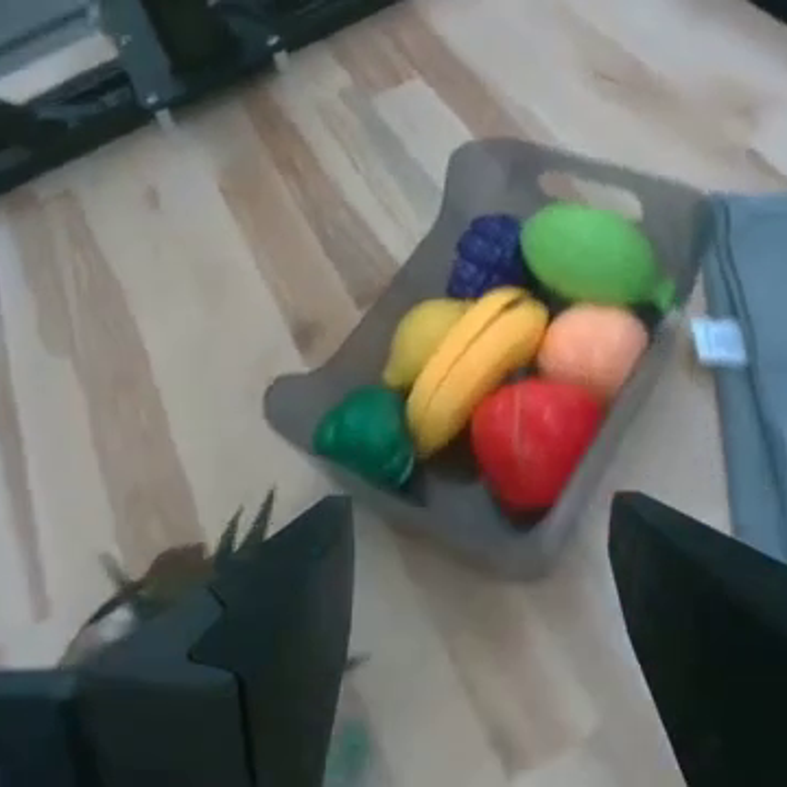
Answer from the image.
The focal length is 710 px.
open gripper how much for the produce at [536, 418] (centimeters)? Approx. 5.0 cm
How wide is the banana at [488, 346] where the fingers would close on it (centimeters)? Approx. 3.2 cm
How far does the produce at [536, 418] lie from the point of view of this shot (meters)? Approx. 0.312 m
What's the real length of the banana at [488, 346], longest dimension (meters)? Approx. 0.086 m
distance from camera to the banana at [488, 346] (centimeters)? Approx. 33.3 cm
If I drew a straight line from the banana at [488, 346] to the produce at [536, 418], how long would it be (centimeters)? Approx. 4.4 cm
